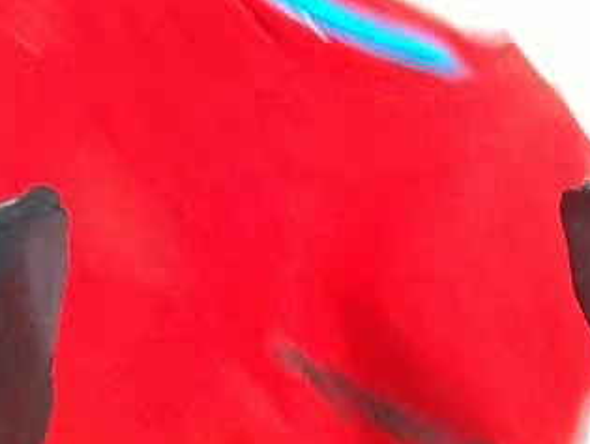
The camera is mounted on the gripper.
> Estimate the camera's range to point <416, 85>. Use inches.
About 7.8 inches.
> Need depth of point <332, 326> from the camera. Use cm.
About 16.9 centimetres.
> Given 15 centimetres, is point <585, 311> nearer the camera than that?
Yep.
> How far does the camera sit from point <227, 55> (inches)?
About 6.9 inches.
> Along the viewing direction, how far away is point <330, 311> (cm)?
About 17.0 centimetres.
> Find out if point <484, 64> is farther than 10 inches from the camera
Nope.
